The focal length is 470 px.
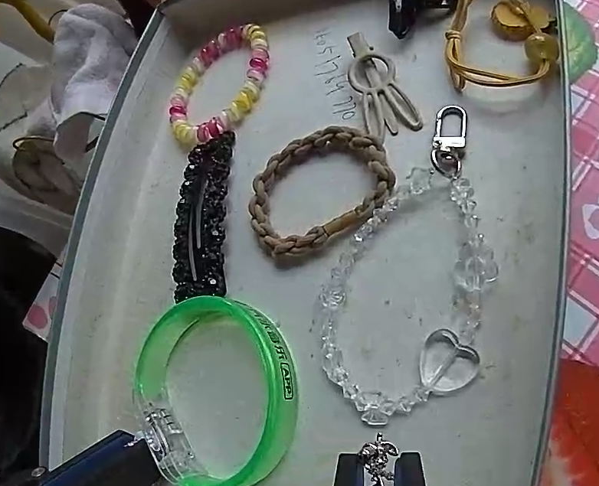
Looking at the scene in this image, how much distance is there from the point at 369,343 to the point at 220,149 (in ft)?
0.375

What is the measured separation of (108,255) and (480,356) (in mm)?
189

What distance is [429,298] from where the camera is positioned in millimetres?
150

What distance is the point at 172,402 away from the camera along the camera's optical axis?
0.628 ft

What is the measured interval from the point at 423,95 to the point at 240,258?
99 millimetres

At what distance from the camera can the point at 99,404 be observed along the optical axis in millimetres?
220

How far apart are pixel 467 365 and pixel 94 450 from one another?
155mm

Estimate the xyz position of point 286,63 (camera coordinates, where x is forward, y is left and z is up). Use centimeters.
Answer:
(22.0, 0.9, 8.9)

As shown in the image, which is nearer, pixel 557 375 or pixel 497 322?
pixel 557 375

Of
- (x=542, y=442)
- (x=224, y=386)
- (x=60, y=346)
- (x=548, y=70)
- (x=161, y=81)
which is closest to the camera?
(x=542, y=442)

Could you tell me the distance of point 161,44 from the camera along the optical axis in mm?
257

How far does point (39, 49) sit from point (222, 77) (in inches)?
24.54

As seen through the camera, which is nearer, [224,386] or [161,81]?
[224,386]

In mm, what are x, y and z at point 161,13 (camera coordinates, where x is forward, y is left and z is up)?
(254, 86, 142)

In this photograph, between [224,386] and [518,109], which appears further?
[224,386]

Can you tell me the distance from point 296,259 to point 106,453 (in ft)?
0.372

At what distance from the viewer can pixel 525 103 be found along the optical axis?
0.155 metres

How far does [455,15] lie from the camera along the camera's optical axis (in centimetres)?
16.8

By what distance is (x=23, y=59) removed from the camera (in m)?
0.627

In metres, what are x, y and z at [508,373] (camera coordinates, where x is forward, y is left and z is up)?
(0.130, -0.064, -0.038)

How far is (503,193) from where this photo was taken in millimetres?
149

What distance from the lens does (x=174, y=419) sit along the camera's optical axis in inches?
7.38

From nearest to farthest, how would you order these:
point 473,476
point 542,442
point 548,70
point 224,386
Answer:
point 542,442
point 473,476
point 548,70
point 224,386
